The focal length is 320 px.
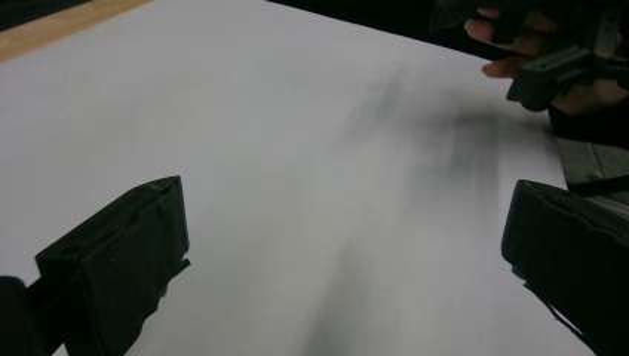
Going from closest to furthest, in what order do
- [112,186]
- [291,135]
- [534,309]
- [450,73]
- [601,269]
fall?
[601,269] < [534,309] < [112,186] < [291,135] < [450,73]

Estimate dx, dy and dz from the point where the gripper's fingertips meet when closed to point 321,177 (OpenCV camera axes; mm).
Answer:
(-5, -8, 127)

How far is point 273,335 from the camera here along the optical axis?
0.161 m

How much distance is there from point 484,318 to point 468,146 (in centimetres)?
15.8

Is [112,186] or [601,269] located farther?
[112,186]

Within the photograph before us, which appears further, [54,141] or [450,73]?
[450,73]

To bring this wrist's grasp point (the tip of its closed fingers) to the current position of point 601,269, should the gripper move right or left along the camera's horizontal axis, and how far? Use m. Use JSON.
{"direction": "right", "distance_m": 0.046}

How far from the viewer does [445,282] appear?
7.65 inches

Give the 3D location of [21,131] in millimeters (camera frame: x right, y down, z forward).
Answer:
(-216, -35, 235)

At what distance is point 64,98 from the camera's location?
26.6 centimetres

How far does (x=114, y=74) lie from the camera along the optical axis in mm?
298

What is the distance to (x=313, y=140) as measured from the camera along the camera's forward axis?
269mm

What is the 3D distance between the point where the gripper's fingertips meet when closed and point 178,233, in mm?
55

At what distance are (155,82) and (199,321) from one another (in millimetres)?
229

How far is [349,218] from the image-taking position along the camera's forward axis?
218 millimetres

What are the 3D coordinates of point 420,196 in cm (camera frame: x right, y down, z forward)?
(7.9, 1.4, 24.0)

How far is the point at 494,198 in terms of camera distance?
24.9 cm

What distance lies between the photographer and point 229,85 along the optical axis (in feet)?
1.014

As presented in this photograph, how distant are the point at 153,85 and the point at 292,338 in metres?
0.253

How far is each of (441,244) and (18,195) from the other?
27.0cm

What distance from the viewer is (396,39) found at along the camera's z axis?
42.9cm

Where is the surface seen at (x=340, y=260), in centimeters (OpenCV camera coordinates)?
(1.6, 5.0, 19.6)

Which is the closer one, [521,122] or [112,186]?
[112,186]

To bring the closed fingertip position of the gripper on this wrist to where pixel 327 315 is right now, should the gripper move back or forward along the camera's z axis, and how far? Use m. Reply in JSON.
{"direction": "forward", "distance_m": 0.058}

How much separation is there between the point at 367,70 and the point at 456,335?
0.280 m

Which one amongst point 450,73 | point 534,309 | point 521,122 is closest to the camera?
point 534,309

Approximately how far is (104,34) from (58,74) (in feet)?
0.283
